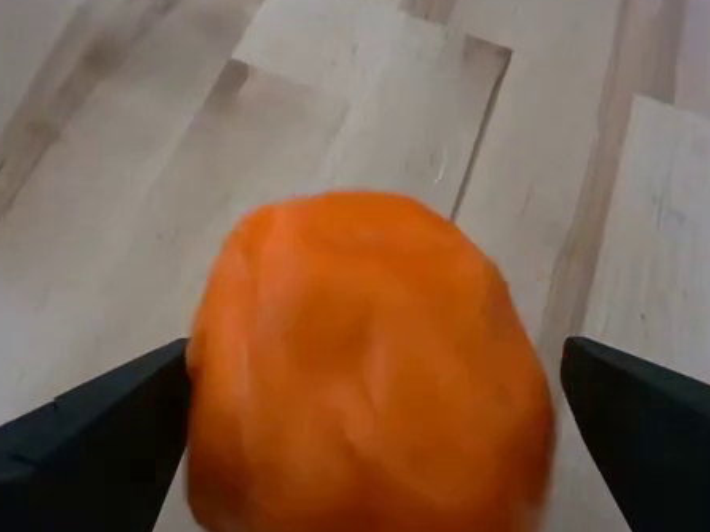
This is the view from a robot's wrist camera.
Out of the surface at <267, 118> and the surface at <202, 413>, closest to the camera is the surface at <202, 413>.
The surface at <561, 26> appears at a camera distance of 18.7 cm.
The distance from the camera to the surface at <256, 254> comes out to 8.6 cm.
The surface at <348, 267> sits 8.3 cm from the camera.
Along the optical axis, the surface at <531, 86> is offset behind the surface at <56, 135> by 2.4 cm.
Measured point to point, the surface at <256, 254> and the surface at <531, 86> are 13.2 cm apart.
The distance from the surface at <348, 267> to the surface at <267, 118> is 9.5 cm.
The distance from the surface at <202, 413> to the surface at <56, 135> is 11.5 cm.
